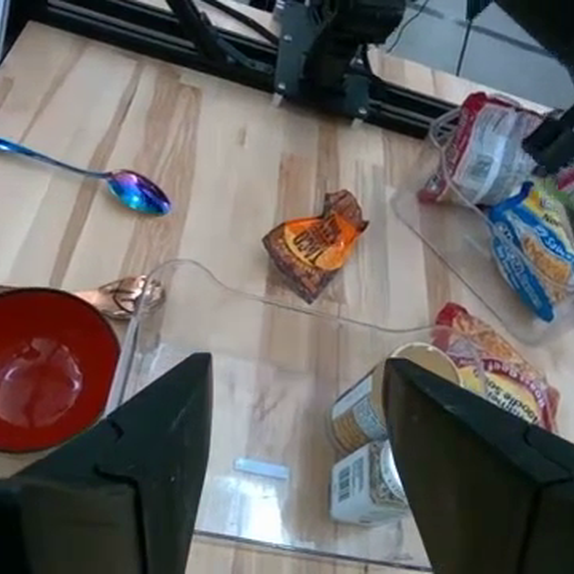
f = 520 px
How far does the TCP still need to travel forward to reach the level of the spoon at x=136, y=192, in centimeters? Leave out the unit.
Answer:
39.8
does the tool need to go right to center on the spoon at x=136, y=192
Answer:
no
